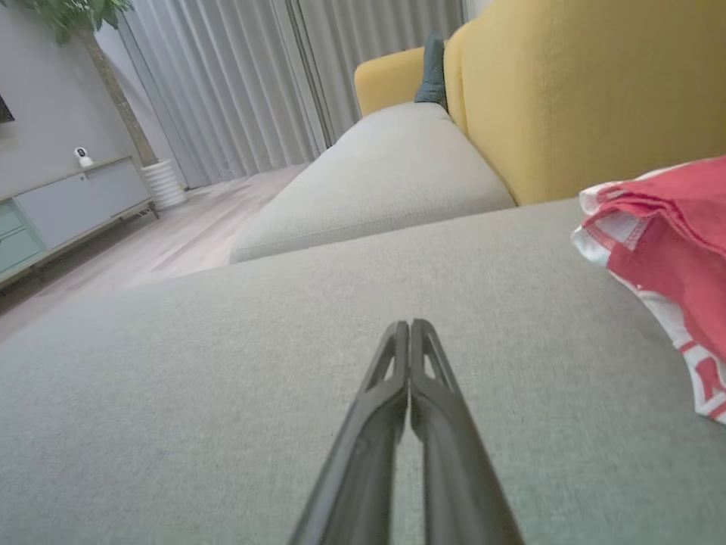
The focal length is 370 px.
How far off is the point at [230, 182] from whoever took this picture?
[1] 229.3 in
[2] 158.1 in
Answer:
[2]
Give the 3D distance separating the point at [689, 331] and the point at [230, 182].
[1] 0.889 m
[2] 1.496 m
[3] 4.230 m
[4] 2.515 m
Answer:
[3]
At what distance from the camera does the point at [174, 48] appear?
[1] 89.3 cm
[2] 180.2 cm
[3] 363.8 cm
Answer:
[3]
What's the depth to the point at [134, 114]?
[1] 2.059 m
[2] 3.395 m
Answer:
[2]
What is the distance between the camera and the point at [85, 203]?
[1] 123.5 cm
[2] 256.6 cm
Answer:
[2]
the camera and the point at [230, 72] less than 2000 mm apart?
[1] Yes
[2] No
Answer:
[2]
